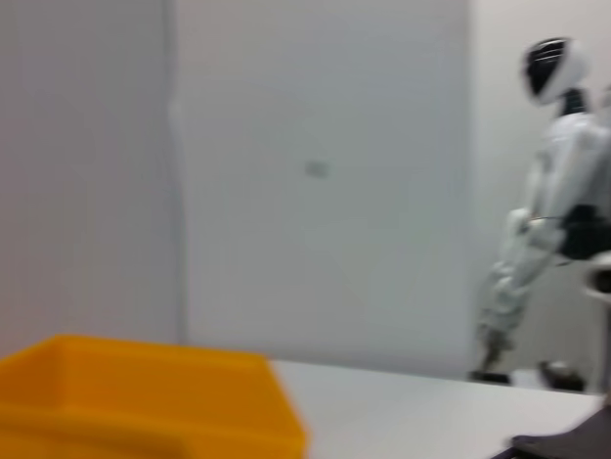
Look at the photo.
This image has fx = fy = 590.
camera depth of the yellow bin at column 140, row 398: 47.7 cm.
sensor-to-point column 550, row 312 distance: 233.9 cm.
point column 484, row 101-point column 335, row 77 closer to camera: Point column 335, row 77.
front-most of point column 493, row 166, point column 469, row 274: Point column 469, row 274.
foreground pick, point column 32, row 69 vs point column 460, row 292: Point column 32, row 69.
